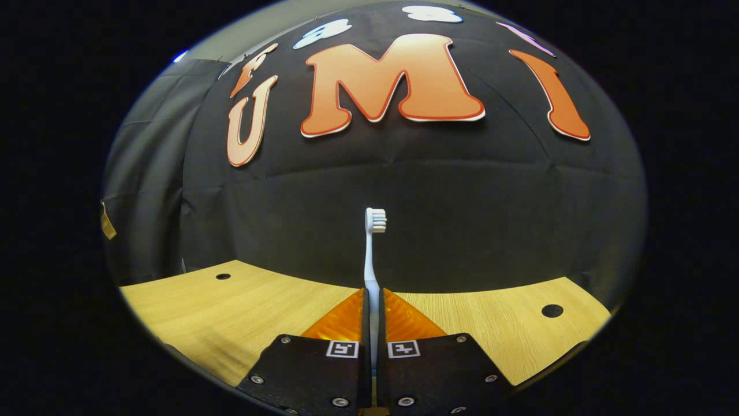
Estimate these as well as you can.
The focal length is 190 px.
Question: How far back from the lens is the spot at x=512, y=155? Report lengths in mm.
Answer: Estimated at 227 mm.

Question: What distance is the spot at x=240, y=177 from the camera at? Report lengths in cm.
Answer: The spot at x=240, y=177 sits about 45.6 cm away.

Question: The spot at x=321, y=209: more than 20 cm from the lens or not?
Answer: yes

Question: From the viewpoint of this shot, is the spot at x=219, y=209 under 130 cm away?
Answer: yes

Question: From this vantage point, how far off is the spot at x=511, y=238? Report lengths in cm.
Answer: That's 26.0 cm.

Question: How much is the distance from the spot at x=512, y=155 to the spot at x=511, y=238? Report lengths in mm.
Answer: That's roughly 167 mm.

